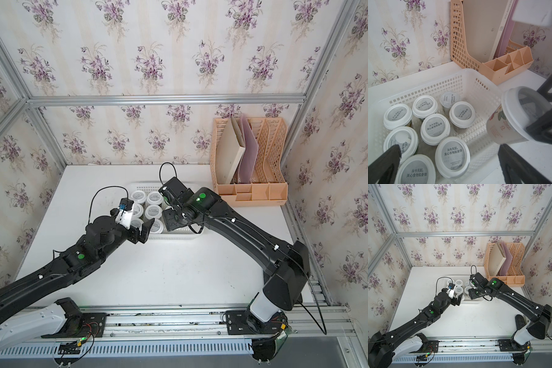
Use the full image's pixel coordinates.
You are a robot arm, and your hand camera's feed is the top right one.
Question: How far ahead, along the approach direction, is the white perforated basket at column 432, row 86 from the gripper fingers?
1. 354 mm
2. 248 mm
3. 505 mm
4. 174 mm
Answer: 2

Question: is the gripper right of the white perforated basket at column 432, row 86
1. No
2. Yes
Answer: 2

